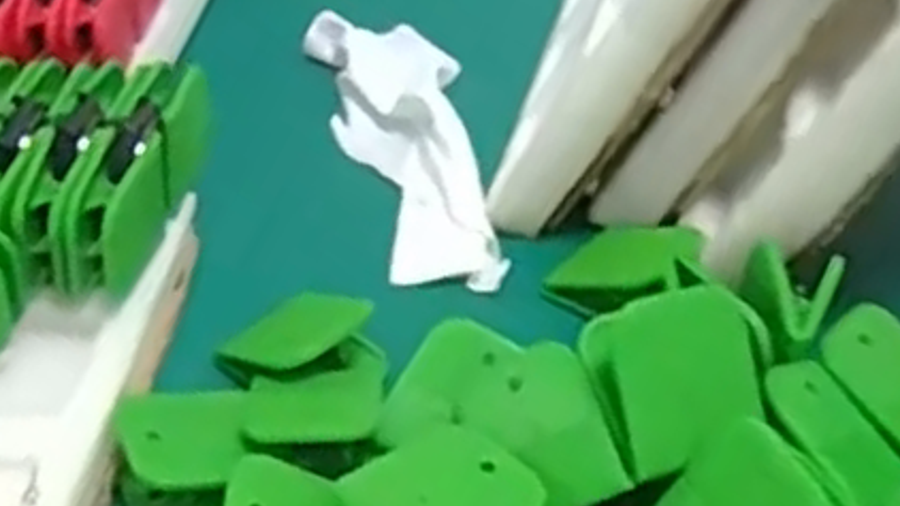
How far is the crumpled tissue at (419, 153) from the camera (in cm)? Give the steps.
Edge pixels: (390, 28), (483, 295)
True span ≈ 13.1 cm
Span in the image = √((483 - 390)² + (295 - 28)²) = 283 px
Focal length ≈ 1340 px
Depth = focal length · true span / span in the image = 1340 · 13.1 / 283 = 62.0 cm
